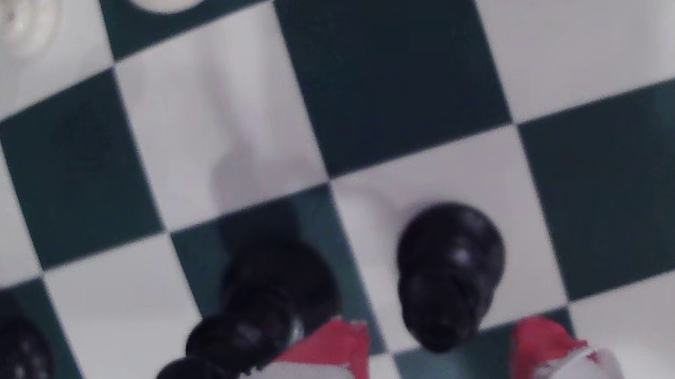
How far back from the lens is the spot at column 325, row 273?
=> 0.150 meters
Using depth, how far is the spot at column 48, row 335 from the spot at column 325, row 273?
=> 0.074 meters
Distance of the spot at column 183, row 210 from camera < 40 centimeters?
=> yes
